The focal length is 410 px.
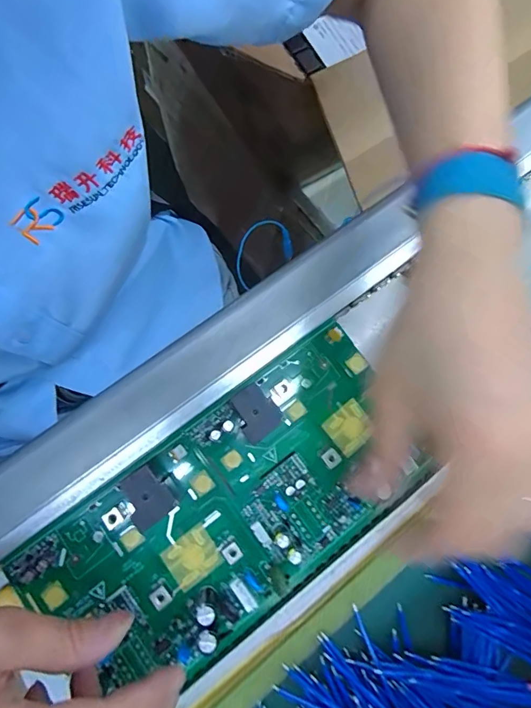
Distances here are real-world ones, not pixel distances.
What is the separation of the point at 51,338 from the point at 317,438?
0.602ft

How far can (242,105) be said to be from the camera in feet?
1.584

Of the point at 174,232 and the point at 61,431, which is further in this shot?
the point at 174,232

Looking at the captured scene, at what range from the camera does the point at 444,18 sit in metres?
0.185

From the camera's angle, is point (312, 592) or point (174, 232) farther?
point (174, 232)

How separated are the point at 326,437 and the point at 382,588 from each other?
0.094m

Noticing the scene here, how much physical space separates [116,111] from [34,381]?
0.242 meters

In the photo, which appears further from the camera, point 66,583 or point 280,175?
point 280,175

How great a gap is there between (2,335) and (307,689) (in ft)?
0.836

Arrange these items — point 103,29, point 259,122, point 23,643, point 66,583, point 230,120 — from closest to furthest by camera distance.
point 103,29 → point 23,643 → point 66,583 → point 259,122 → point 230,120

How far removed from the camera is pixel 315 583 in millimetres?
262

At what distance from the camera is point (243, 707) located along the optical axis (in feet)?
0.788

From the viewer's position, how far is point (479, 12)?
17.7 cm

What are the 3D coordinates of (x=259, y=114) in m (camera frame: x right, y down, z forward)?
(-0.007, -0.279, 0.458)

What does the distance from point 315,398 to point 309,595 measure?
120mm

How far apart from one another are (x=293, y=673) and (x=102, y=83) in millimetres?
306

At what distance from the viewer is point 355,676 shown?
0.240 meters

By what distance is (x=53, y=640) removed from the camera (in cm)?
18.7

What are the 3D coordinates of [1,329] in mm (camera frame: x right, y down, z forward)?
(-145, -14, 223)

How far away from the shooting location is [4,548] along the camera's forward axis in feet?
0.810

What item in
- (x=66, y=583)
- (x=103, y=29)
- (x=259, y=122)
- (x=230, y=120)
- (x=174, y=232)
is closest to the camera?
(x=103, y=29)

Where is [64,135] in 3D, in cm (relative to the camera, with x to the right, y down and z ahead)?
(-9.1, -9.9, 17.9)

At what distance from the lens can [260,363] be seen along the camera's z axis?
0.280m
